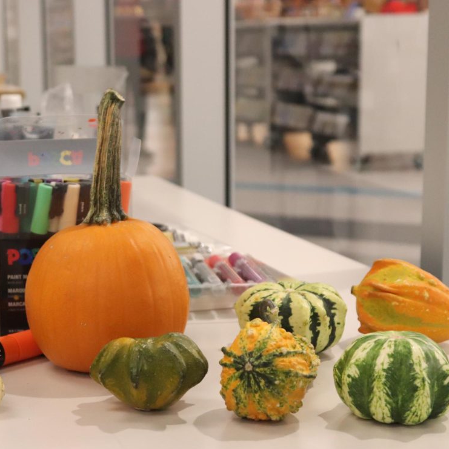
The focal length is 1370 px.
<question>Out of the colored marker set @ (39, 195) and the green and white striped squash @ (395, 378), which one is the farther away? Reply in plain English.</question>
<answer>The colored marker set sits farther back.</answer>
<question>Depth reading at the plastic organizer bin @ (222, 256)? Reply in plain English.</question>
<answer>Approximately 1.520m.</answer>
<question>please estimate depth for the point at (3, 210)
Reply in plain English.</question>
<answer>It's 1.265m away.</answer>
